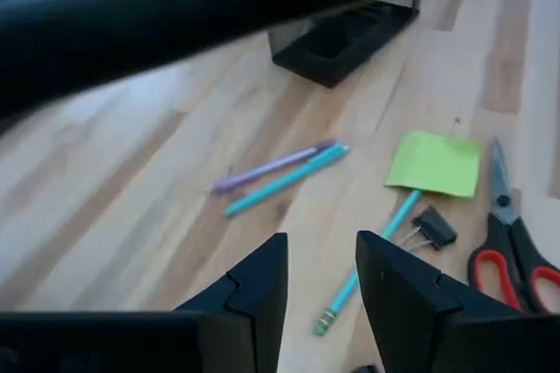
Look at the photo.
Is it a move to the right to line the TCP up with the clip at pixel (431, 227)?
Yes.
What direction, left or right, puts the gripper in line with the teal pen at pixel (289, 180)?
From what I can see, left.
How far forward along the tool axis does the teal pen at pixel (289, 180) sit relative to the gripper's fingertips (inches)?
Roughly 8.5 in.
